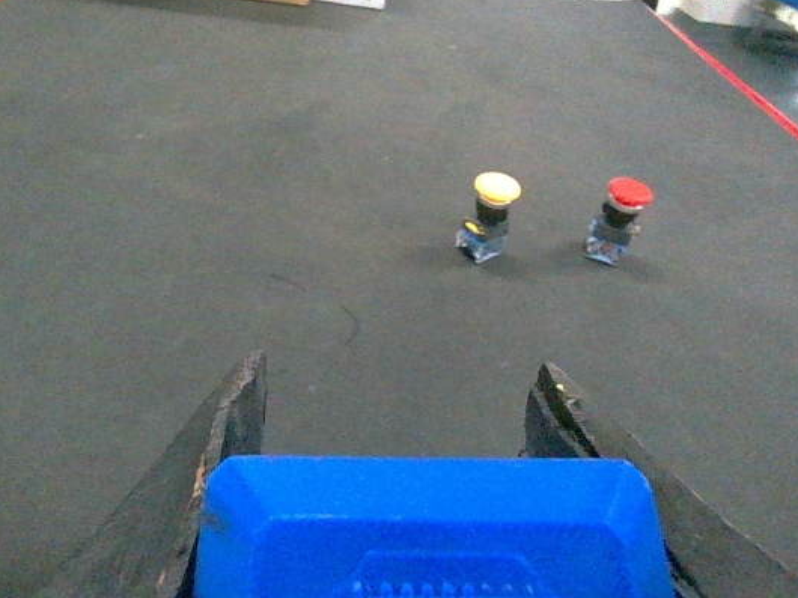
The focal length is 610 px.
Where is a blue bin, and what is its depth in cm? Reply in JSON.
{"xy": [294, 526], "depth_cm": 5.9}
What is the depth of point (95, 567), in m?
0.06
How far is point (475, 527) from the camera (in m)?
0.06
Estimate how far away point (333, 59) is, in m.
0.95
